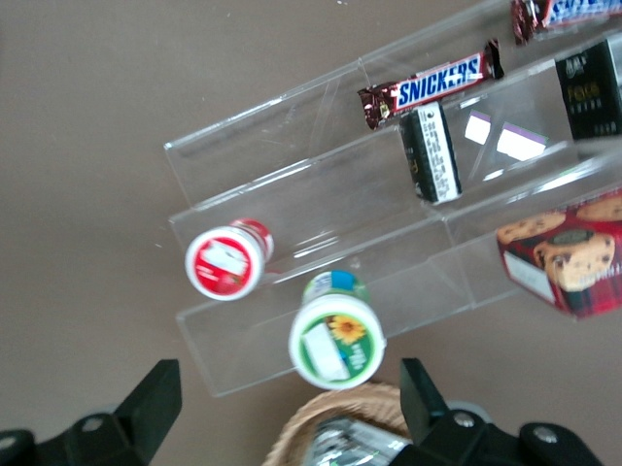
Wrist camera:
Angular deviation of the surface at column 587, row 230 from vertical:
3 degrees
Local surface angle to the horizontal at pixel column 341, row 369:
7 degrees
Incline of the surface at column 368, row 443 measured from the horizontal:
41 degrees
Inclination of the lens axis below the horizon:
80 degrees
